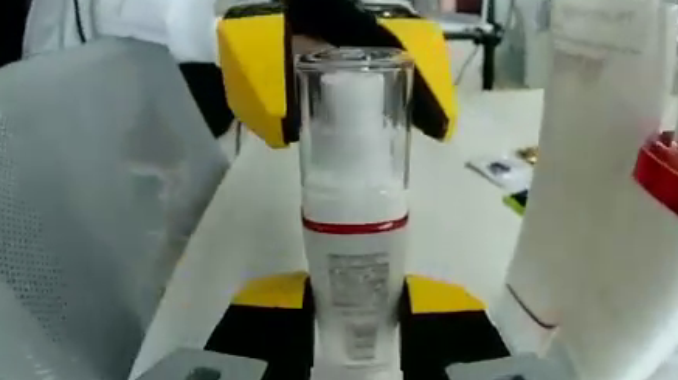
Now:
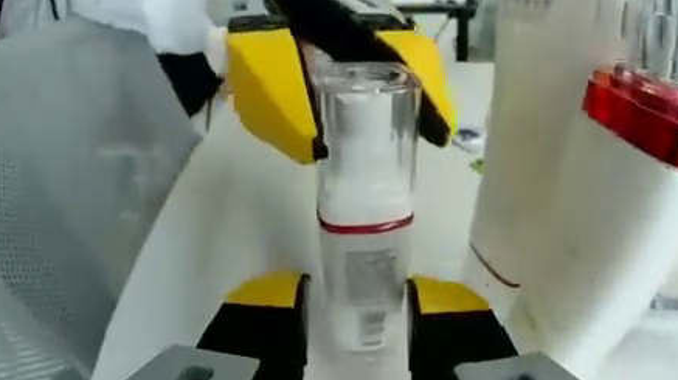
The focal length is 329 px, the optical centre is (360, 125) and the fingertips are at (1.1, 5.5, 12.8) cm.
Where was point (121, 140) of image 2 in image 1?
[145, 158]
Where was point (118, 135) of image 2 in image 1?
[142, 152]
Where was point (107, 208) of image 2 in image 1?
[131, 227]
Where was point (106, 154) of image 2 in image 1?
[130, 172]
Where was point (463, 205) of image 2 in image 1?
[501, 248]
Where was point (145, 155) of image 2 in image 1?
[169, 174]
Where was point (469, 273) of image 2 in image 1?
[503, 311]
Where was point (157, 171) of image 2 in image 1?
[180, 189]
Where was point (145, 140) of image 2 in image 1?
[169, 157]
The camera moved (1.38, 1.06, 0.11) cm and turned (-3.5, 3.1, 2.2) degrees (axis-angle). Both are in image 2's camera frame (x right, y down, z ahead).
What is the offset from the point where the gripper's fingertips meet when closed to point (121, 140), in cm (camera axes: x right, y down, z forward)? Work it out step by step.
In image 1: (145, 158)
Lens distortion: too large to triangulate
Estimated depth ≈ 24.0 cm
Right of the camera ≈ -21.6 cm
Down from the camera ≈ 1.3 cm
From the fingertips = (right, down, depth) − fingertips = (-21.6, 1.3, 24.0) − (1.1, 5.5, 12.8) = (-22.7, -4.2, 11.2) cm
Is that point where the fingertips would close? no
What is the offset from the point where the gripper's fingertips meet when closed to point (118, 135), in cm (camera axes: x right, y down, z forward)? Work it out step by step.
In image 1: (142, 152)
Lens distortion: too large to triangulate
Estimated depth ≈ 23.8 cm
Right of the camera ≈ -21.9 cm
Down from the camera ≈ 0.9 cm
From the fingertips = (right, down, depth) − fingertips = (-21.9, 0.9, 23.8) − (1.1, 5.5, 12.8) = (-23.0, -4.6, 11.0) cm
Is that point where the fingertips would close? no
